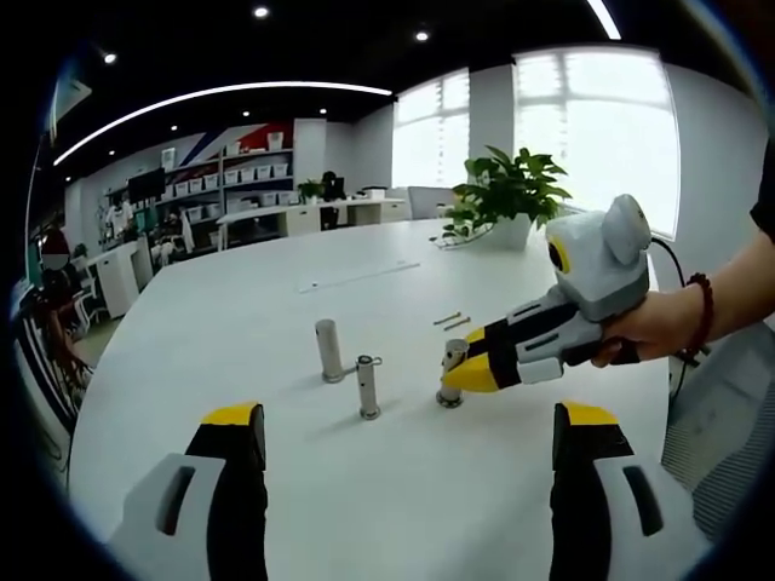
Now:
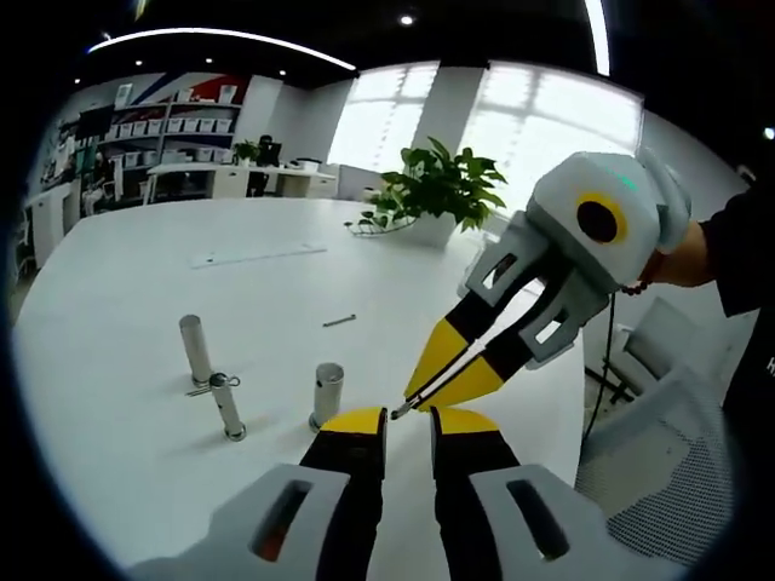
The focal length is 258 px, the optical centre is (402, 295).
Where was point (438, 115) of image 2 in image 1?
[486, 121]
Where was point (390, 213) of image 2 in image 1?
[469, 223]
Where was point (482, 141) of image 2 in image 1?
[533, 136]
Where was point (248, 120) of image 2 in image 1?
[304, 161]
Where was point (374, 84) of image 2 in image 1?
[415, 103]
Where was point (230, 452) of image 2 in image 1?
[368, 428]
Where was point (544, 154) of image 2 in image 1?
[593, 136]
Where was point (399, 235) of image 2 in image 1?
[480, 242]
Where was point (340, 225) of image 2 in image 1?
[426, 241]
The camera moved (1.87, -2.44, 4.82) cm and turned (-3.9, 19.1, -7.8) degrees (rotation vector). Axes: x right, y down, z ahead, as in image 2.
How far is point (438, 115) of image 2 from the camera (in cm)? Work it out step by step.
Match in image 1: (486, 121)
Lens distortion: too large to triangulate
Depth by eye ≈ 254.6 cm
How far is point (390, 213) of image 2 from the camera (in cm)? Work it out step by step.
Match in image 1: (469, 223)
Lens distortion: small
Corrected for the turn = (469, 223) rotated by (3.9, -19.1, 7.8) degrees = (392, 210)
Parallax in y = 210 - 213 = -3 px, too small to triangulate
Depth by eye ≈ 75.6 cm
